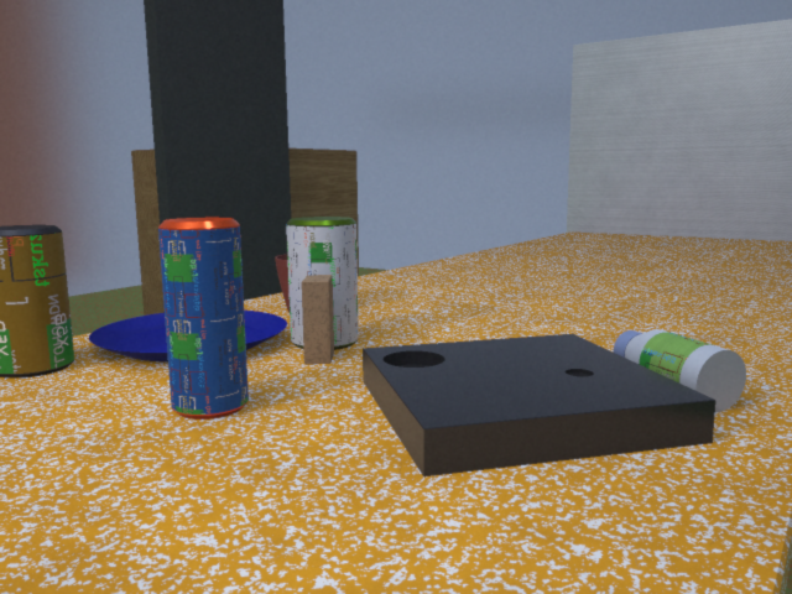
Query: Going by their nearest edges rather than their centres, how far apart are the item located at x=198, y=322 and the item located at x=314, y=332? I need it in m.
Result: 0.095
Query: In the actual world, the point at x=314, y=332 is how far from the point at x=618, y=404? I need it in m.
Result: 0.275
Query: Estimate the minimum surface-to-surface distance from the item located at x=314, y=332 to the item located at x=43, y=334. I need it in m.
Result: 0.202
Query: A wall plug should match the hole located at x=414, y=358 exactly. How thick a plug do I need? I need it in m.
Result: 0.046
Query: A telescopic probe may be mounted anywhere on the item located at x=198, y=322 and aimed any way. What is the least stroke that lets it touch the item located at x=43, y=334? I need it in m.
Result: 0.151
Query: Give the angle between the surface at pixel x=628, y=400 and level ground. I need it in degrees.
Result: 0
